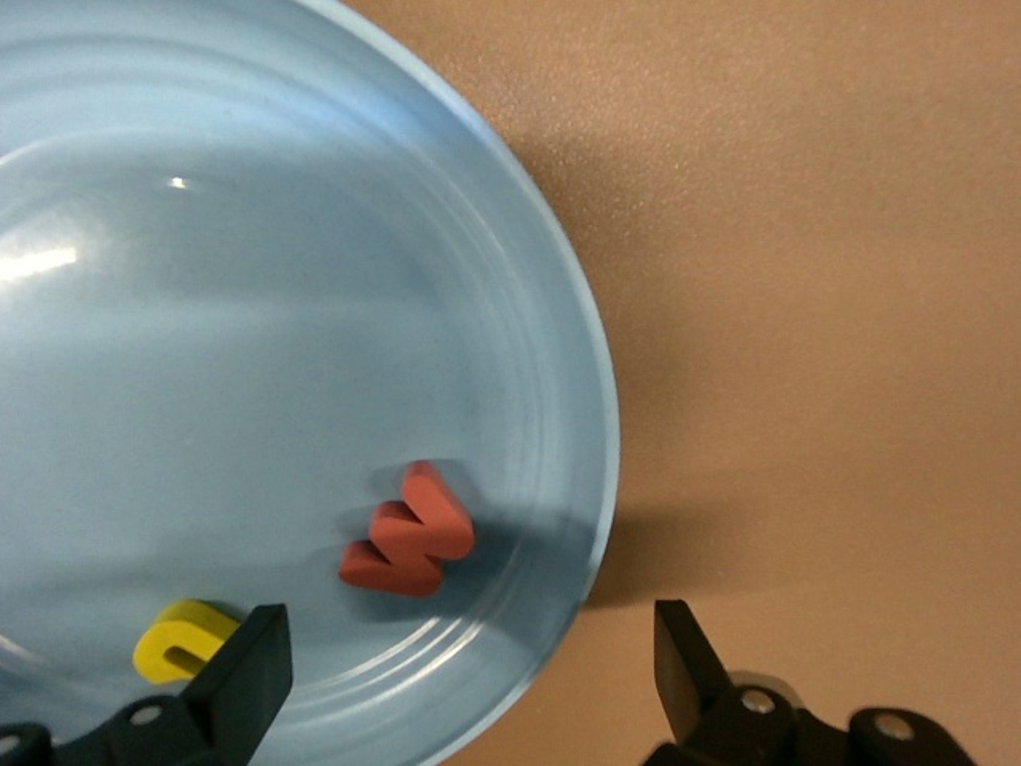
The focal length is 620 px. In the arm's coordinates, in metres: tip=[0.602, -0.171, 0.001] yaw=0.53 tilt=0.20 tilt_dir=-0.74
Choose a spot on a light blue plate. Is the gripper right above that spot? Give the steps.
Light blue plate: at (289, 283)
Going straight down, the gripper lands at: (473, 610)
Error right in the image ≈ -0.039 m
Error up in the image ≈ 0.088 m
Image right, in the arm's axes = (cos(yaw), sin(yaw)) = (cos(0.53), sin(0.53)) = (0.863, 0.506)
Image up, in the arm's axes = (-sin(yaw), cos(yaw)) = (-0.506, 0.863)
Move = error right · image right + error up · image up = -0.039 · (0.863, 0.506) + 0.088 · (-0.506, 0.863) = (-0.078, 0.056) m
Target = tip + move = (0.602, -0.171) + (-0.078, 0.056) = (0.524, -0.115) m
Length of the move = √((-0.078)² + 0.056²) = 0.096 m
Lined up (within 0.02 m)? 0.096 ≥ 0.02, so no
